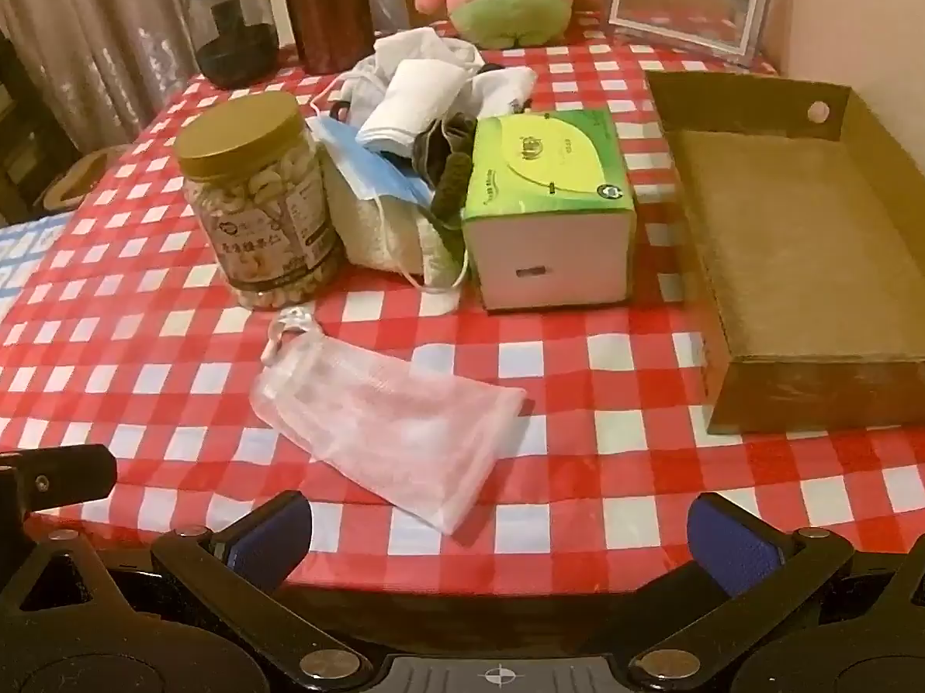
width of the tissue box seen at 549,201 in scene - 3.8 inches
